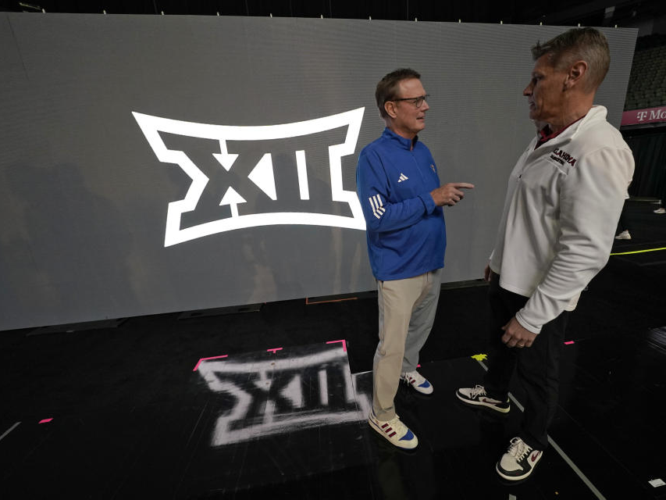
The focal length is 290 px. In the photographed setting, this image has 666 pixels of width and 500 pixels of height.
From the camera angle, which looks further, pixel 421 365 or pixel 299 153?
pixel 299 153

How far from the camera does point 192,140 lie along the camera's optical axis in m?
2.64

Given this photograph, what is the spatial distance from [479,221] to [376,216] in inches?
94.7

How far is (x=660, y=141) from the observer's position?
819cm

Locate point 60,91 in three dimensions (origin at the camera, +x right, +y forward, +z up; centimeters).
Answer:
(-218, 246, 128)

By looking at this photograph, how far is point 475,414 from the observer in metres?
1.54

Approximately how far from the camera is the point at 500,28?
2.62 meters

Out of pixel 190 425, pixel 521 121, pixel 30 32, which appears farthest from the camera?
pixel 521 121

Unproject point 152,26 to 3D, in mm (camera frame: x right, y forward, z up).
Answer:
(-1421, 2383, 1776)

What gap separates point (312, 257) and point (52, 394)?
2140mm

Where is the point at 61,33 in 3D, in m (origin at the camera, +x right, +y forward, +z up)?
(-2.08, 2.35, 1.66)

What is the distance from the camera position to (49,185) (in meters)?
2.64

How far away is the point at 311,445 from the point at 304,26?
9.90 feet

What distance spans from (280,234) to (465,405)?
82.5 inches

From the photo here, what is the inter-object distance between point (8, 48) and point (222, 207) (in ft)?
6.19

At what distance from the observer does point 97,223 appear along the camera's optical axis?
2755 millimetres

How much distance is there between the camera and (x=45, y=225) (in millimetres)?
2728

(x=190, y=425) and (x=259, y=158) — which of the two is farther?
(x=259, y=158)

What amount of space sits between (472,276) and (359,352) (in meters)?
1.85

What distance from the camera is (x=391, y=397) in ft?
4.50

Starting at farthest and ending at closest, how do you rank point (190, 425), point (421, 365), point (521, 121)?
point (521, 121), point (421, 365), point (190, 425)

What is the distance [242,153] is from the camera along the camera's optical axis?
106 inches
